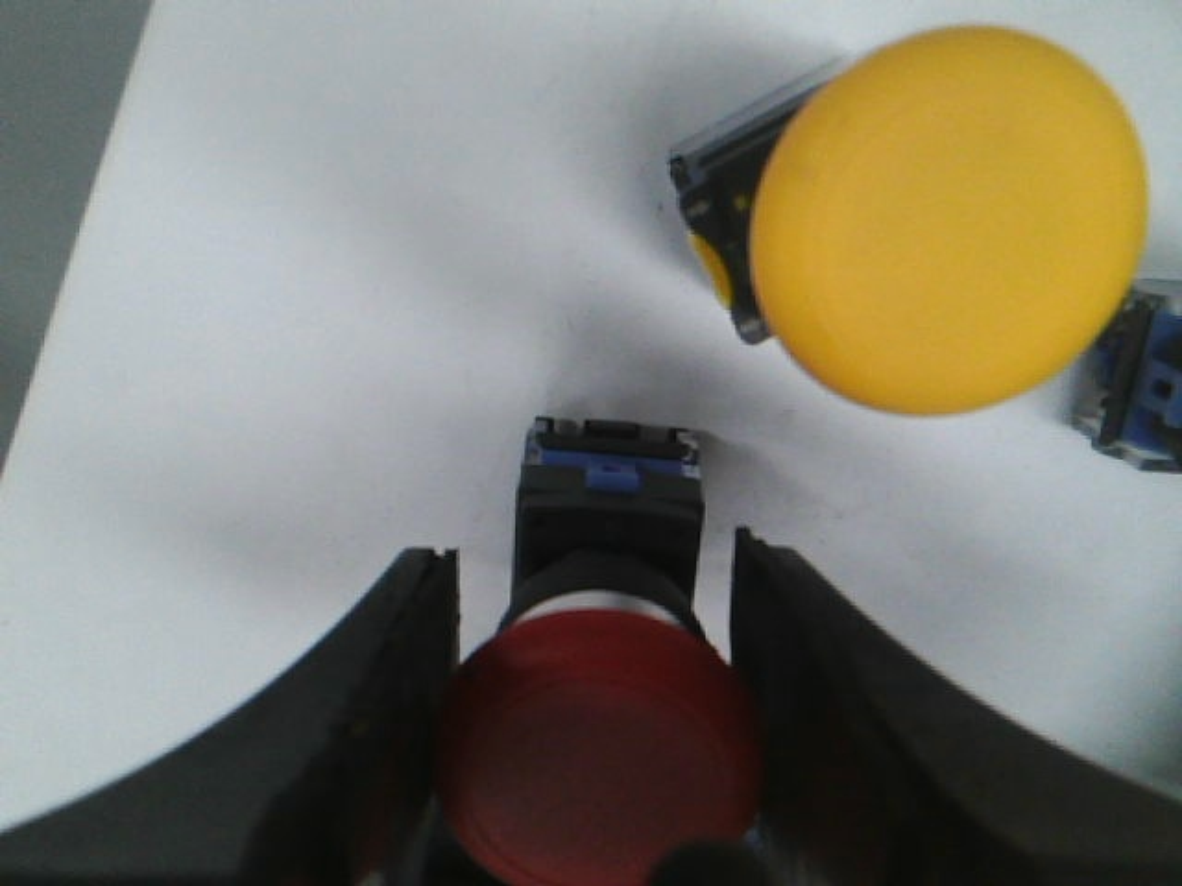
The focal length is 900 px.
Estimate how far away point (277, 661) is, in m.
0.189
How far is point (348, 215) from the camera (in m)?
0.161
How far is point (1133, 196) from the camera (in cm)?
8.8
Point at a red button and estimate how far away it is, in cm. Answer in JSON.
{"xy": [601, 737], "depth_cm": 10.2}
